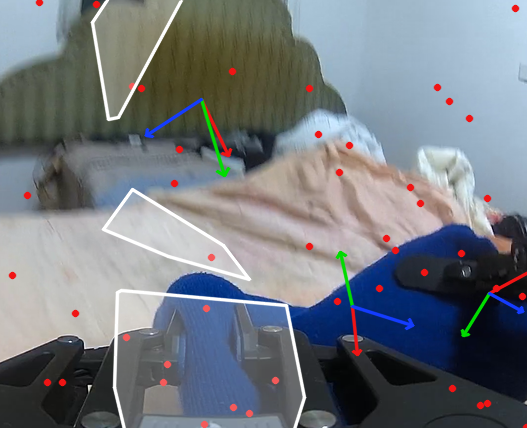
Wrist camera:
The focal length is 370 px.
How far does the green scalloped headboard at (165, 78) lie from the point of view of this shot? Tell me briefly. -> I'd say 141.2 cm.
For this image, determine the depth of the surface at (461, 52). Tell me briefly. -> Roughly 176.0 cm from the viewpoint.
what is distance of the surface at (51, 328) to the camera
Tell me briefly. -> Estimated at 34.1 cm.
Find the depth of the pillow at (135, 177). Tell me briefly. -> Close to 95.5 cm.
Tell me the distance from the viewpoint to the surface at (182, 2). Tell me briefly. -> Roughly 132.7 cm.
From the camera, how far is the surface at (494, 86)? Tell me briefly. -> 167.2 cm from the camera.
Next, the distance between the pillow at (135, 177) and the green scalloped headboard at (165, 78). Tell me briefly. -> Somewhere around 64.8 cm.
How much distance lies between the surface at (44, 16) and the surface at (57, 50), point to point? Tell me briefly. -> Around 14.2 cm, point to point.
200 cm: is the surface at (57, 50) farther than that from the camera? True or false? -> false
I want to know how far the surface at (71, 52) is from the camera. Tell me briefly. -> 112.1 cm.
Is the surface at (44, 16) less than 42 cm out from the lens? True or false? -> false
